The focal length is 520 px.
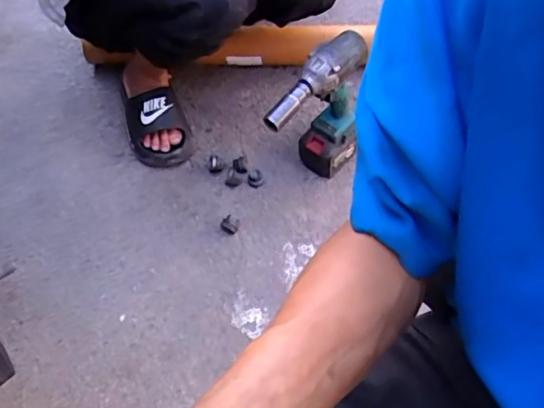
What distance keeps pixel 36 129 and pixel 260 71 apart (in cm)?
50.0

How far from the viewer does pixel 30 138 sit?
1089 mm

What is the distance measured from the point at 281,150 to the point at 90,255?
1.328ft

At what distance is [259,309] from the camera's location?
0.85m

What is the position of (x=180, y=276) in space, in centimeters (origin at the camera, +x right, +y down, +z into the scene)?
(-15.8, 12.6, 89.4)

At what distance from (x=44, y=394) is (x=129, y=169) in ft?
1.42

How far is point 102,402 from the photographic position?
0.78m

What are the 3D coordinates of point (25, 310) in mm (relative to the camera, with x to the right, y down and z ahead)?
(-413, 178, 864)

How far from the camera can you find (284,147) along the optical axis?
1.02m

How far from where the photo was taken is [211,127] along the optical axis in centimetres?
107.6

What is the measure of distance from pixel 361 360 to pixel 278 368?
6.2 centimetres

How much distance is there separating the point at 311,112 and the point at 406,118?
0.76m

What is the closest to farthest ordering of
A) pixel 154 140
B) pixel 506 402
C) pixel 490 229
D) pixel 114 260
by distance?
pixel 490 229, pixel 506 402, pixel 114 260, pixel 154 140

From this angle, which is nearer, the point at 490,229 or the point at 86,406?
the point at 490,229

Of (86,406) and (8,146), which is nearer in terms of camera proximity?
(86,406)

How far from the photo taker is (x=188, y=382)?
31.08 inches

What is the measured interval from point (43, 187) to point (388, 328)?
2.822 feet

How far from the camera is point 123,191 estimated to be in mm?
999

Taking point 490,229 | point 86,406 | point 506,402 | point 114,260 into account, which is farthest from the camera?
point 114,260

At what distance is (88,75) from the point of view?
1184 millimetres

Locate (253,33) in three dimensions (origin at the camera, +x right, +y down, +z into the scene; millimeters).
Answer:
(-40, -364, 1100)

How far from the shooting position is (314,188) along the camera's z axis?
3.212 feet

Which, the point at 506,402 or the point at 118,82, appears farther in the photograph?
the point at 118,82
